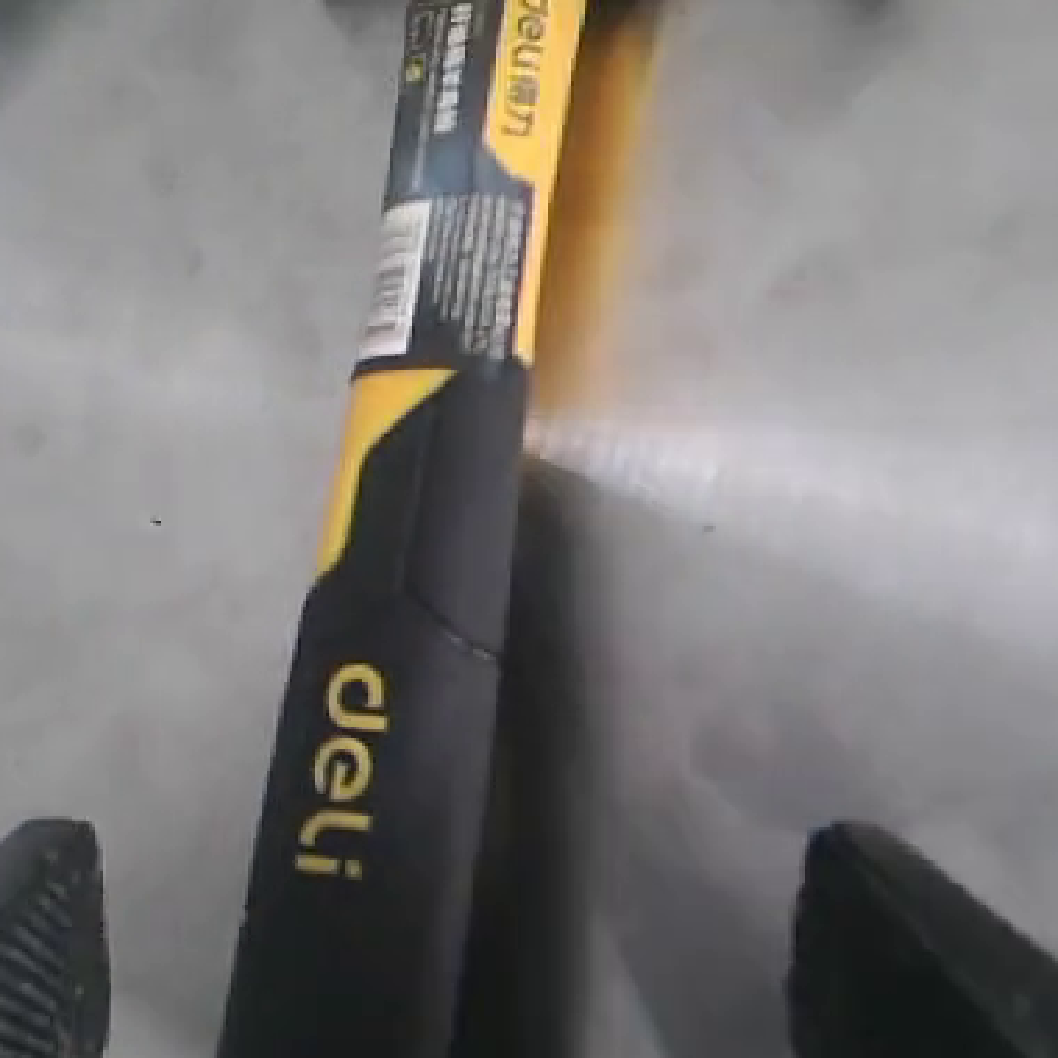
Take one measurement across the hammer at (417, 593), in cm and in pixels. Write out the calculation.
Physical size: about 2.5 cm
Endpoints: (315, 575), (504, 609)
Apparent size = sqrt((504 - 315)^2 + (609 - 575)^2) = 192 px
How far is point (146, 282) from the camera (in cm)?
23.8
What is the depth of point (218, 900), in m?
0.21
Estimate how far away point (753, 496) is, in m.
0.18
